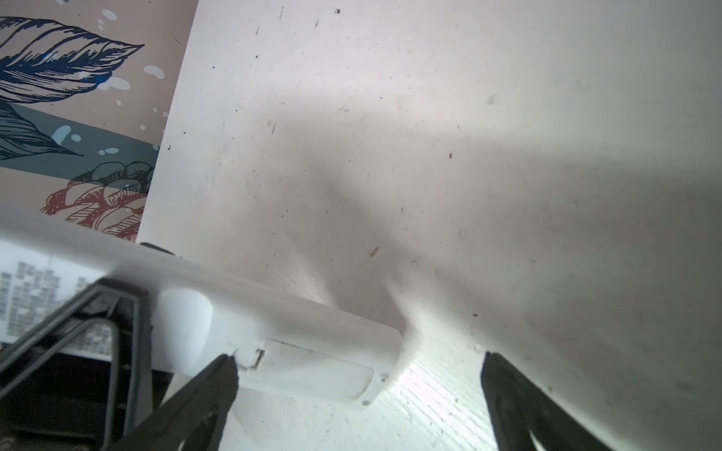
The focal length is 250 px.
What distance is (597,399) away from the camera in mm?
103

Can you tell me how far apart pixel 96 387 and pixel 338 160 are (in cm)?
16.9

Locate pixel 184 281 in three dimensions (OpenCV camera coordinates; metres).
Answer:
(-0.069, 0.022, 0.100)

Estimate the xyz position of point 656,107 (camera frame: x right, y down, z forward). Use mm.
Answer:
(121, -44, 103)

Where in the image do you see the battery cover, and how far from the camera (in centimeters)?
(312, 371), 12.3 centimeters

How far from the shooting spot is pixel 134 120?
43.0 centimetres

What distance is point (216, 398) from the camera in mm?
82

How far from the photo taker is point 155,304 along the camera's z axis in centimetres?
9.8

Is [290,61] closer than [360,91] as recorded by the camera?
No

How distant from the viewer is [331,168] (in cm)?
19.8

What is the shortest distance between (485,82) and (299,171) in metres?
0.147

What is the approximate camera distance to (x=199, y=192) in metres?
0.315

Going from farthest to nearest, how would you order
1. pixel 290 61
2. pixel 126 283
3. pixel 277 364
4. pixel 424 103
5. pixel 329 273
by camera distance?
pixel 290 61 → pixel 329 273 → pixel 424 103 → pixel 277 364 → pixel 126 283

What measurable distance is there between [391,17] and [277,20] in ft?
0.478

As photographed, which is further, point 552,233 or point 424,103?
point 424,103

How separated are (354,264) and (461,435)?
10.4 cm

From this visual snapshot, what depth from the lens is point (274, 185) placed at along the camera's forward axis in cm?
23.5

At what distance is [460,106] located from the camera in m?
0.148
